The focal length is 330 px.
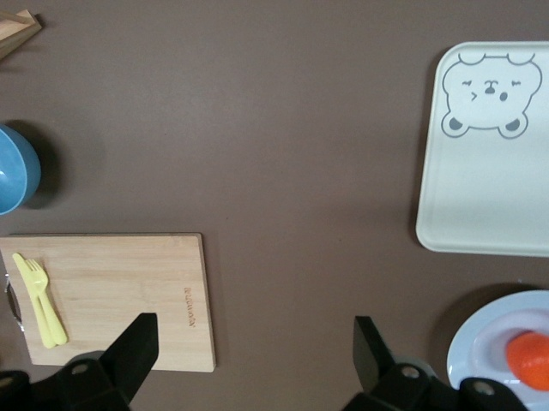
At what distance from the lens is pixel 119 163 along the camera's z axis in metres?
0.485

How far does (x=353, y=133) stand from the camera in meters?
0.442

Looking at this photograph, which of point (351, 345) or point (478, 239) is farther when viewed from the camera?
point (351, 345)

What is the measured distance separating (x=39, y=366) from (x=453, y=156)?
76.6cm

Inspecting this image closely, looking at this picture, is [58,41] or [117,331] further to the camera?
[117,331]

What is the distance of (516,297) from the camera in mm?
448

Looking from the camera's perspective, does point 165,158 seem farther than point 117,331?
No

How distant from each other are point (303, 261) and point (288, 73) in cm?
26.4

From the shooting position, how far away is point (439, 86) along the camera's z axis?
41.5 cm

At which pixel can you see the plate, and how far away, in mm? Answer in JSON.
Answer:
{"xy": [492, 342], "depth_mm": 487}

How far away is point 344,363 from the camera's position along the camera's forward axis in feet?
1.750

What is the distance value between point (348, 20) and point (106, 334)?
595mm

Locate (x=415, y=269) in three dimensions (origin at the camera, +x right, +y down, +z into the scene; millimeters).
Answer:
(201, 87, 481)

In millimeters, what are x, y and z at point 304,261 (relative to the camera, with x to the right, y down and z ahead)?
(40, 78, 495)

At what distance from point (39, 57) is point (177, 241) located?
1.043 feet

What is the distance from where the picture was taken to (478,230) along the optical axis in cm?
45.4

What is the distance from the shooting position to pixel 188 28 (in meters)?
0.428

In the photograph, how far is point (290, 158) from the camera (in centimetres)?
45.9
